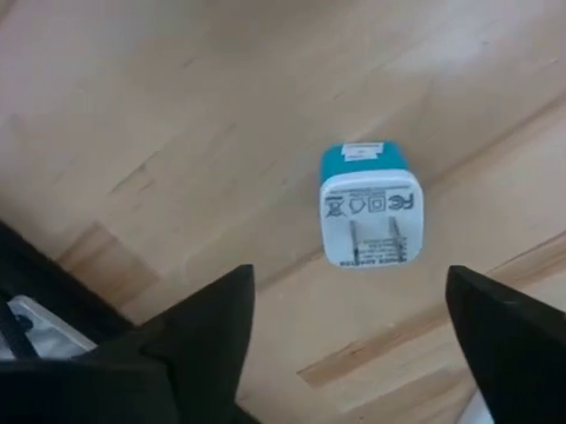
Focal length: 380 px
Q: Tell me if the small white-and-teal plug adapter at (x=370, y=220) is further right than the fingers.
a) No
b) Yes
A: b) Yes
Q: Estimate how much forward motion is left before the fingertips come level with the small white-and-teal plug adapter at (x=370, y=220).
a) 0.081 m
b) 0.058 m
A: b) 0.058 m
